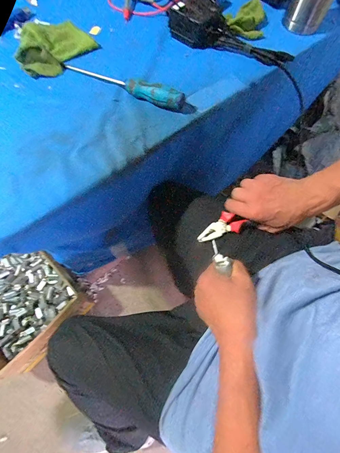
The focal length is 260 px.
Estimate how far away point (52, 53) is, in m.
0.448
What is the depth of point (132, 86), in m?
0.426
